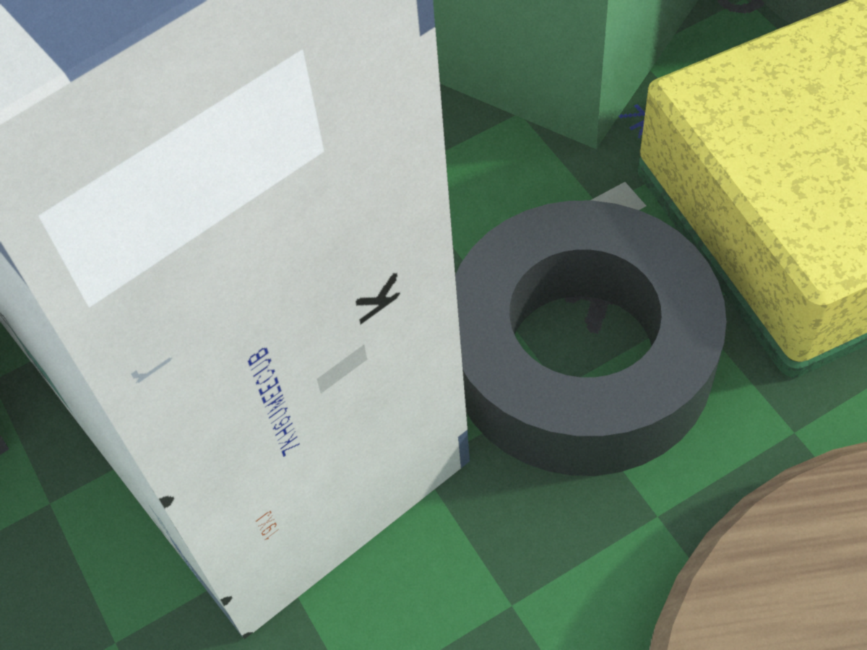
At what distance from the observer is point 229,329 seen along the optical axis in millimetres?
173

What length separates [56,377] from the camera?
22.5cm

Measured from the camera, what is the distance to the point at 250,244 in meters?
0.163

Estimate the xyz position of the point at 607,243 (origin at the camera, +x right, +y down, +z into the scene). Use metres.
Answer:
(0.038, -0.018, 0.273)

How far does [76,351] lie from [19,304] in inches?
1.14

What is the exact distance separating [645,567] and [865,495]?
0.045m

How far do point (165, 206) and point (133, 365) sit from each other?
27 millimetres

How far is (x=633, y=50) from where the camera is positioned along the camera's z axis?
302mm

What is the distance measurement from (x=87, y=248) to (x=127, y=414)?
0.035m

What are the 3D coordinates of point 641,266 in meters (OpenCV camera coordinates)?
(0.045, -0.013, 0.269)

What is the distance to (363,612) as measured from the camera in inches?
9.93

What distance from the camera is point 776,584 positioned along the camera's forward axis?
23.6 centimetres

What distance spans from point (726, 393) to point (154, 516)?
12.4cm

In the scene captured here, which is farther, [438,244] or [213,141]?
[438,244]

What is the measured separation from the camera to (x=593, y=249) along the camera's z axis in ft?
0.893

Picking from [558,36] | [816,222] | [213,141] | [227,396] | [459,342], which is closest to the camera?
[213,141]

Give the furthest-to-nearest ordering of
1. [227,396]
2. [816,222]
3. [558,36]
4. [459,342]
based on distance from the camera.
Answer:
[558,36] > [816,222] > [459,342] > [227,396]

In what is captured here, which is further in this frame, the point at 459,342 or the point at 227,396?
the point at 459,342

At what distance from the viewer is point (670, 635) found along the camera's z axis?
232 millimetres

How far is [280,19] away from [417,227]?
0.055m

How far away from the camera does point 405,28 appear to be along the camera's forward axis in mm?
154

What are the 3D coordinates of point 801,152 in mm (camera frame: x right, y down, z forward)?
(78, -37, 266)
